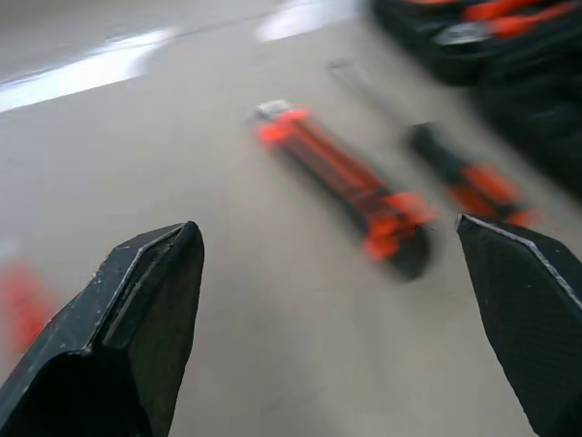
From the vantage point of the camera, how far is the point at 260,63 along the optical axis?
27.9cm

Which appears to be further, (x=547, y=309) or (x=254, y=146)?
(x=254, y=146)

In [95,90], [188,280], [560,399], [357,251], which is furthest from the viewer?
[95,90]

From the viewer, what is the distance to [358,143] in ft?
0.781

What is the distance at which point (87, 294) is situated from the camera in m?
0.062

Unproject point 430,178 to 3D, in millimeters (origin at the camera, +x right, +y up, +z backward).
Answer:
(83, 24, -228)

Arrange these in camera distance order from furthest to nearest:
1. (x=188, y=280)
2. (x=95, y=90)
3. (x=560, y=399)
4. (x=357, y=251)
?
(x=95, y=90)
(x=357, y=251)
(x=188, y=280)
(x=560, y=399)

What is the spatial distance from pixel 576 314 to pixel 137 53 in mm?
305

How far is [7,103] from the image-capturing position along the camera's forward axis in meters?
0.254

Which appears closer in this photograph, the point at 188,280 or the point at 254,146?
the point at 188,280

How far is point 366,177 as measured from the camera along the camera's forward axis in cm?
22.3

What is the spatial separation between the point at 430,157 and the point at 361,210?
63 mm

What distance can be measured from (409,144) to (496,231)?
0.550ft

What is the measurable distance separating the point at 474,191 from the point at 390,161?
2.03 inches

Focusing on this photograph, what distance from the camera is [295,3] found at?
1.054 ft

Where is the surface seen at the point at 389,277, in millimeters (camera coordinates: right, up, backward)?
(50, -30, -193)

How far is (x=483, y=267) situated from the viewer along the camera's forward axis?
0.088 m

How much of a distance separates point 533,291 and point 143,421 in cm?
7.1

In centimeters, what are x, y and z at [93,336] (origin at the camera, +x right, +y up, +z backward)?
(-2.9, -1.7, -5.5)

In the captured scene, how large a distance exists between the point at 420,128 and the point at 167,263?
8.50 inches

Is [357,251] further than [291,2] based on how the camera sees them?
No

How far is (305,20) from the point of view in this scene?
0.310 m

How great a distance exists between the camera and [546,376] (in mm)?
67
